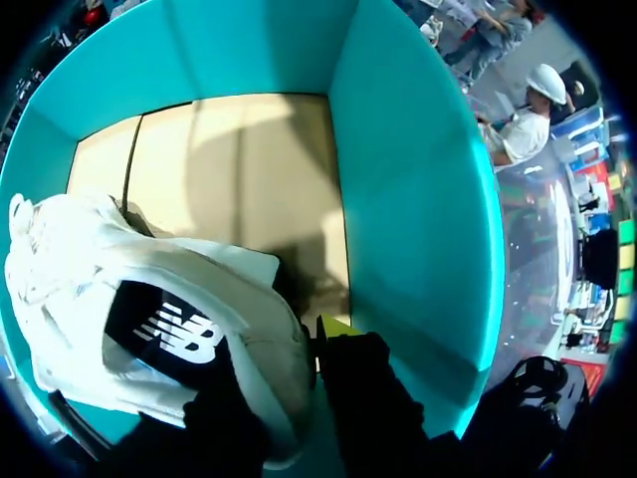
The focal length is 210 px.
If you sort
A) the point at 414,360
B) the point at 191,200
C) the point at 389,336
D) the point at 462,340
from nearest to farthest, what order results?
the point at 462,340 → the point at 414,360 → the point at 389,336 → the point at 191,200

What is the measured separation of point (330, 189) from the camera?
179 mm

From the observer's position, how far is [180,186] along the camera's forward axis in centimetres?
15.8

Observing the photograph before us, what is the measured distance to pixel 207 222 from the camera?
6.32 inches

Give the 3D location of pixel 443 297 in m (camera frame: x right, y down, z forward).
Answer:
(0.050, 0.022, 0.067)

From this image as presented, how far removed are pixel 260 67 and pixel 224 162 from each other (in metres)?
0.10

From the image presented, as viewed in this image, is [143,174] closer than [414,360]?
No

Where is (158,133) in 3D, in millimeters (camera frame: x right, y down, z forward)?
(-161, -109, 157)

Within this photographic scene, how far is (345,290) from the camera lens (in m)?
0.17

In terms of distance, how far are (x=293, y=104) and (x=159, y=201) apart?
160 millimetres

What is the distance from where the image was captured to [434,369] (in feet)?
0.22

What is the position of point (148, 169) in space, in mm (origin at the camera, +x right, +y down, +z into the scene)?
(-161, -68, 153)

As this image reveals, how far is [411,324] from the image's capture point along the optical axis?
87 mm

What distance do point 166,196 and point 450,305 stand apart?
214 millimetres

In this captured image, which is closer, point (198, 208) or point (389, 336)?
point (389, 336)

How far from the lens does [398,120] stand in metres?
0.08

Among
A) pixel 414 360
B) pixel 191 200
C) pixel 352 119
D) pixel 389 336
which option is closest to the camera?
pixel 414 360

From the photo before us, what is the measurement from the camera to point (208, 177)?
0.536 feet

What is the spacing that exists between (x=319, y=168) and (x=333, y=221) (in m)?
0.05

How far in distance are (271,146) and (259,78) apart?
0.246 feet

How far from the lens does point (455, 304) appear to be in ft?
0.20

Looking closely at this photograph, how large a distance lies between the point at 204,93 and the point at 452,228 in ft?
0.77

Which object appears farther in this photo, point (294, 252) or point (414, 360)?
point (294, 252)
